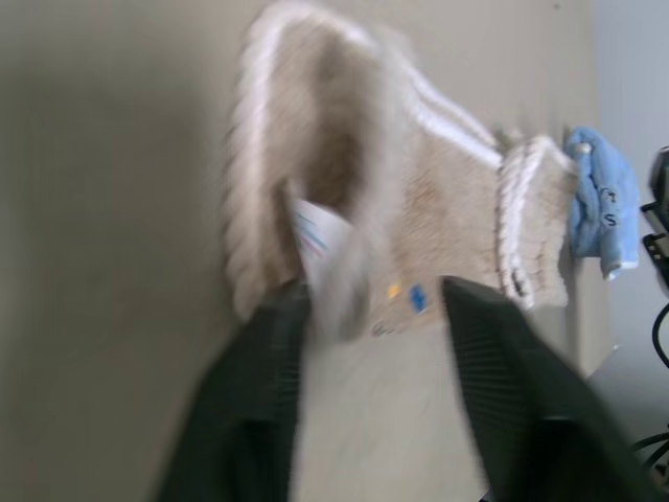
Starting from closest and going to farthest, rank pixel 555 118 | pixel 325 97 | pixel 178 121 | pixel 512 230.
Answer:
pixel 178 121
pixel 325 97
pixel 512 230
pixel 555 118

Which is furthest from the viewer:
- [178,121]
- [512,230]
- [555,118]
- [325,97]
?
[555,118]

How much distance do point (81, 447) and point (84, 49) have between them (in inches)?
3.11

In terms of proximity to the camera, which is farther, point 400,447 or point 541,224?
point 541,224

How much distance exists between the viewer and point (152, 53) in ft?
0.30

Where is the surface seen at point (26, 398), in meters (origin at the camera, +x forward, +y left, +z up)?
(0.073, 0.055, -0.026)

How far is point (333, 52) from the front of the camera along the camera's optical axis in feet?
0.44

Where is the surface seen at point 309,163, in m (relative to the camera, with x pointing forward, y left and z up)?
(0.124, 0.007, 0.027)

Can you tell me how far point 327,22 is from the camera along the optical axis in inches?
5.32

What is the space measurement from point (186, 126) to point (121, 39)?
22 millimetres

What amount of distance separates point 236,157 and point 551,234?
275mm

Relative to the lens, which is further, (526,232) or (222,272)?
(526,232)

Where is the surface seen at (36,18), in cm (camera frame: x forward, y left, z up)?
(7.6, 5.6, 4.4)

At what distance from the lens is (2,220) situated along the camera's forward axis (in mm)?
71

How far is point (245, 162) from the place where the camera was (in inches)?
4.29

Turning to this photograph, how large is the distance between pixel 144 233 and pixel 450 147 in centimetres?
15.9

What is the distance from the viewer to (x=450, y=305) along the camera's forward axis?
9.9 centimetres

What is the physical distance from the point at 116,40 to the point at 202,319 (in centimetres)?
6.4

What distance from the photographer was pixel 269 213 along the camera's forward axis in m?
0.11

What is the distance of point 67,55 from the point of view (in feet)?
0.26

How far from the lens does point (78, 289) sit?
0.262 feet

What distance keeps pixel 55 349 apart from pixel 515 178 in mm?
253
